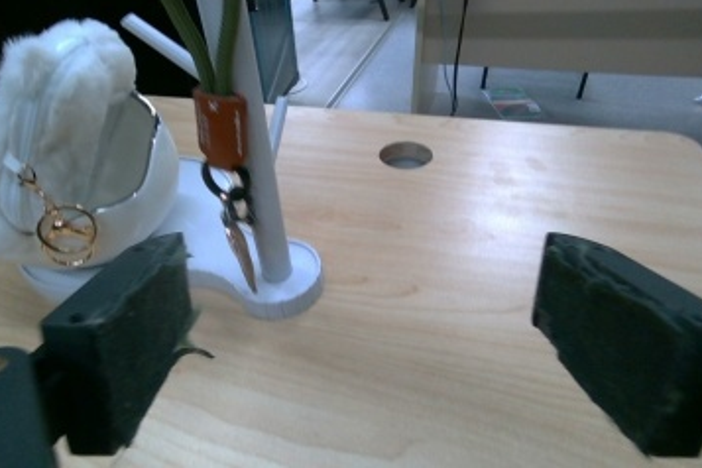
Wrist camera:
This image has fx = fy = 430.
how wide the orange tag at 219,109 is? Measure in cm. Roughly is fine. It measures about 2 centimeters.
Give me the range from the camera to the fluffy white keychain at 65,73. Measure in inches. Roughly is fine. Estimated at 8 inches.
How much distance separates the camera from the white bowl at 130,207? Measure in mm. Roughly 256 millimeters from the viewpoint.
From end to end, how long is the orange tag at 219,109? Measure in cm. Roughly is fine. Maybe 3 centimeters.
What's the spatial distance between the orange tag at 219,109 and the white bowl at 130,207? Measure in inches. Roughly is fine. roughly 4 inches
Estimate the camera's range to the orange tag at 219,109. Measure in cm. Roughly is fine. The depth is 18 centimeters.
